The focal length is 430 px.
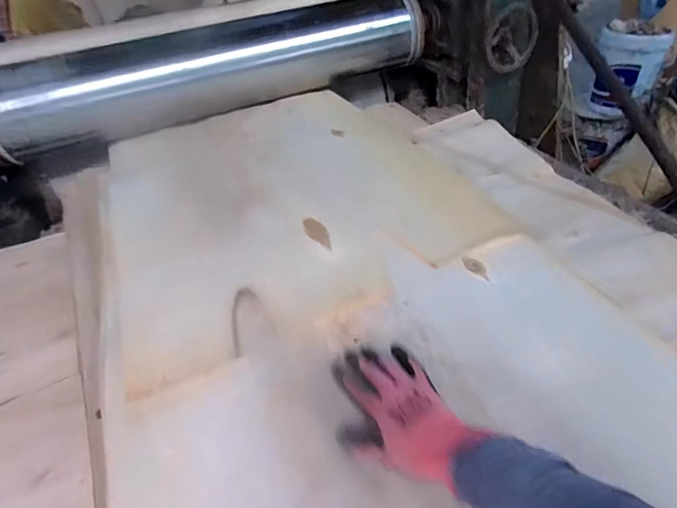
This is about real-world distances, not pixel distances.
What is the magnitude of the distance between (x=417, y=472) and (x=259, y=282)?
0.362 metres

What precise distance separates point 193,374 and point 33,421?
311mm

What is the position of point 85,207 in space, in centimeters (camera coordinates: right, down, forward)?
(-54.8, -10.1, 98.5)

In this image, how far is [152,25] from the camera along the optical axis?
45.46 inches

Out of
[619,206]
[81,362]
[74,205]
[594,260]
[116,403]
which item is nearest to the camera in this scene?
[116,403]

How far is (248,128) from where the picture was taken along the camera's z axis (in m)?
1.048

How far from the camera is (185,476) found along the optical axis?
1.457ft

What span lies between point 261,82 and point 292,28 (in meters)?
0.168

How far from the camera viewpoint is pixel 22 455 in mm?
648

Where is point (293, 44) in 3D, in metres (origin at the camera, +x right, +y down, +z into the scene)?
(-0.123, -0.584, 1.232)

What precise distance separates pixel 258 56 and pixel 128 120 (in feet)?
1.275

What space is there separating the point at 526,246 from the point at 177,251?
583 mm

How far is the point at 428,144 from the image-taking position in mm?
1097

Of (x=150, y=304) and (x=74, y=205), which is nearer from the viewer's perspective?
(x=150, y=304)

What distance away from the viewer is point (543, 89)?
1.353m

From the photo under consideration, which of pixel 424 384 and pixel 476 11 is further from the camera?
pixel 476 11

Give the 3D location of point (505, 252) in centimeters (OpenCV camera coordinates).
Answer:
(25.3, -0.1, 64.3)

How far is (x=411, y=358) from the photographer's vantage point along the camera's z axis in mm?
498

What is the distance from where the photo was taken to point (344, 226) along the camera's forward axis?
0.738 m

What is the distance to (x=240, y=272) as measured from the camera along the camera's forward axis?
0.695 m

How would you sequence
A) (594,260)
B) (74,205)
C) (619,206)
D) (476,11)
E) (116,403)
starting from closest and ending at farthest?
(116,403) → (594,260) → (619,206) → (74,205) → (476,11)

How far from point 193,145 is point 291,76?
0.407 meters

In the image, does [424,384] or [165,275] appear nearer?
[424,384]
